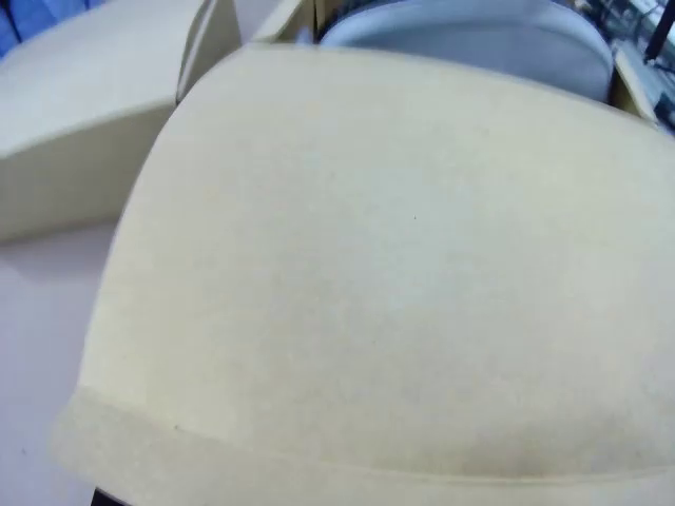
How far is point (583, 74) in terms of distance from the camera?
184 mm

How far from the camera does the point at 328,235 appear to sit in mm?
133

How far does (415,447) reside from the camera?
0.357ft

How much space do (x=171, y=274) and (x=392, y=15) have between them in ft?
0.580

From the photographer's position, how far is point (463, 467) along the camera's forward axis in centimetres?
10.6

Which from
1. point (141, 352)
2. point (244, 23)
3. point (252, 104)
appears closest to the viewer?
point (141, 352)

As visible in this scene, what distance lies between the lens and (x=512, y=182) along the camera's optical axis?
0.136 meters

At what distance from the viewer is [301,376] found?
0.118 metres

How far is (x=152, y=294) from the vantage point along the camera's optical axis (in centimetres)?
12.9

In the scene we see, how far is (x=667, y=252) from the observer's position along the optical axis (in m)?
0.119

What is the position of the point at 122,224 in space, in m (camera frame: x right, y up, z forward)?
(-0.088, 0.014, 0.140)

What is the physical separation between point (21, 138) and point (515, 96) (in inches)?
10.50

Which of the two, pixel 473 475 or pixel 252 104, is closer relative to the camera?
pixel 473 475

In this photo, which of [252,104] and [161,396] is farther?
[252,104]

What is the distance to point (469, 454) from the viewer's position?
0.351ft

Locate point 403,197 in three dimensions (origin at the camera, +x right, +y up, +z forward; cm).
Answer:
(2.4, 2.2, 13.6)

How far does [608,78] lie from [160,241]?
0.875 feet

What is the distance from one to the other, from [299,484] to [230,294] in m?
0.068

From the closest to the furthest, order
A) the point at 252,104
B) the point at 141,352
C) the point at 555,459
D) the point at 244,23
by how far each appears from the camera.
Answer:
1. the point at 555,459
2. the point at 141,352
3. the point at 252,104
4. the point at 244,23

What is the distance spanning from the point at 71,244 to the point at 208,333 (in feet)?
0.592

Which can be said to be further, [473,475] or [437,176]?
[437,176]

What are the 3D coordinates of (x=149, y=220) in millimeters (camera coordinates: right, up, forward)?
(-75, 15, 139)

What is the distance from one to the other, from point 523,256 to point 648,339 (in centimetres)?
6.2
